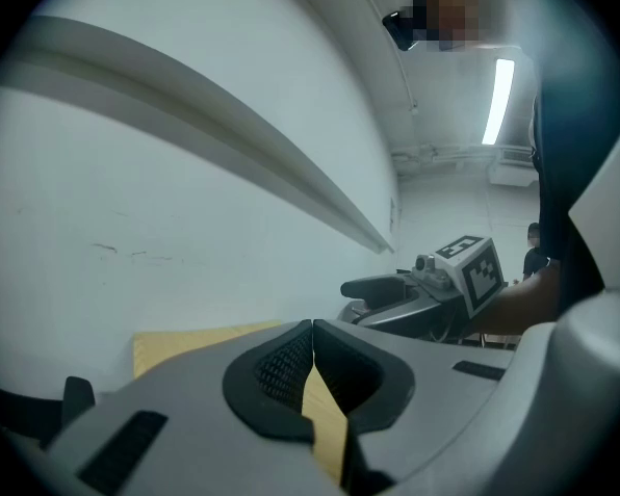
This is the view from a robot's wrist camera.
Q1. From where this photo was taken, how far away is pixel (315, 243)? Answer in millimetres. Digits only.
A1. 971

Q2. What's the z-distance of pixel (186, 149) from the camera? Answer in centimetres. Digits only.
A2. 37.1

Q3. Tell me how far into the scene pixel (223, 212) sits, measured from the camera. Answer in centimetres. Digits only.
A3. 50.8

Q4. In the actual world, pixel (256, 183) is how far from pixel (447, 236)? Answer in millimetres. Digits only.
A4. 3098

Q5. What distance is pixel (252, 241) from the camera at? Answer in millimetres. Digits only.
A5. 617

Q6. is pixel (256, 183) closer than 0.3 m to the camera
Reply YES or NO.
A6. NO

